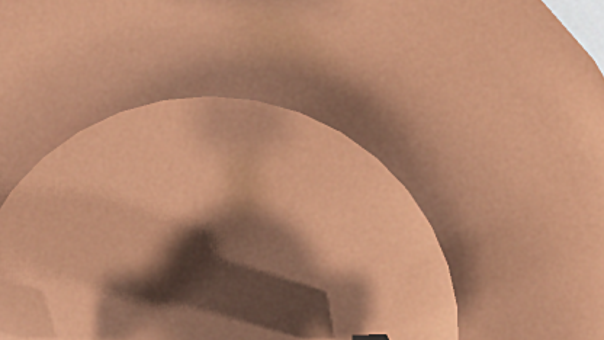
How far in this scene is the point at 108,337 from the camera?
0.146 metres

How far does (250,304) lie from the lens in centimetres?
14.9

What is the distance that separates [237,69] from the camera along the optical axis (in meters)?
0.141

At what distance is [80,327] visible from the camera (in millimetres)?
145

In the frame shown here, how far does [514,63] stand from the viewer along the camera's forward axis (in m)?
0.141

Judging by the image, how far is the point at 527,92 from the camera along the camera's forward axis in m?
0.142

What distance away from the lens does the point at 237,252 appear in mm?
148

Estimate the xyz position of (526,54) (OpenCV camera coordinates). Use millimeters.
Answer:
(54, -28, 140)

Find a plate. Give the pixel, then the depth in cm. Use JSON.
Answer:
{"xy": [215, 207], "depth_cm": 14.6}

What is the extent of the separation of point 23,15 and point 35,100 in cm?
2.1

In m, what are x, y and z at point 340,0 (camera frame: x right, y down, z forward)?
(0.009, -0.041, 0.137)

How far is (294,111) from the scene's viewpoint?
14.6cm

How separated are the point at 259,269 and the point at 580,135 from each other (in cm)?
8.8
